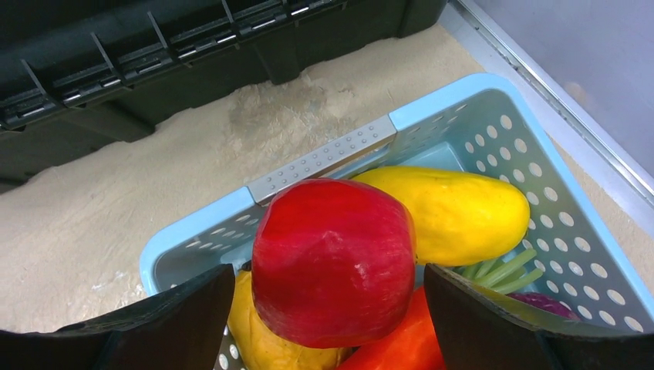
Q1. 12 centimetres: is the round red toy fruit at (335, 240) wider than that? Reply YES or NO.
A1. NO.

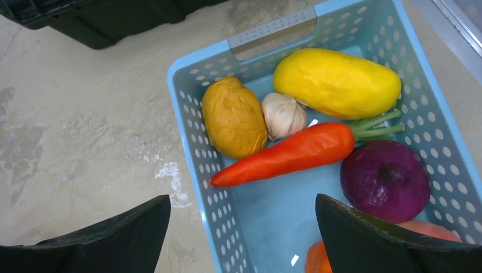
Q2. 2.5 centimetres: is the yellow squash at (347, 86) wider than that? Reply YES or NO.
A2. YES.

